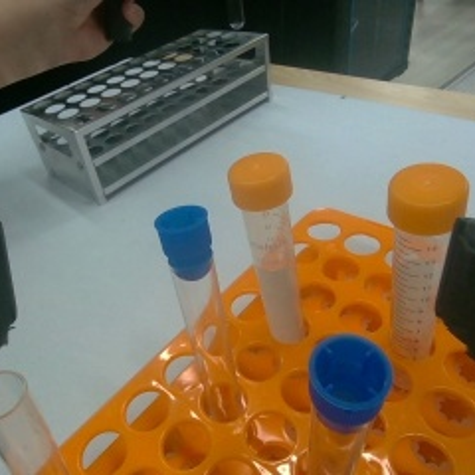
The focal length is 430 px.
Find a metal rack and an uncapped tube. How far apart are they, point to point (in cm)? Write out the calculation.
Metal rack: pixel (157, 94), depth ≈ 38.3 cm
Uncapped tube: pixel (10, 420), depth ≈ 10.8 cm
Difference in the image plane ≈ 17.5 cm
Depth difference = 38.3 - 10.8 = 27.5 cm
Straight-line distance = sqrt(difference in the image plane^2 + depth difference^2) = sqrt(17.5^2 + 27.5^2) = 32.6 cm
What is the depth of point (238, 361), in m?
0.18
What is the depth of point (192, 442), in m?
0.17
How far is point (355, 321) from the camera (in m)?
0.19
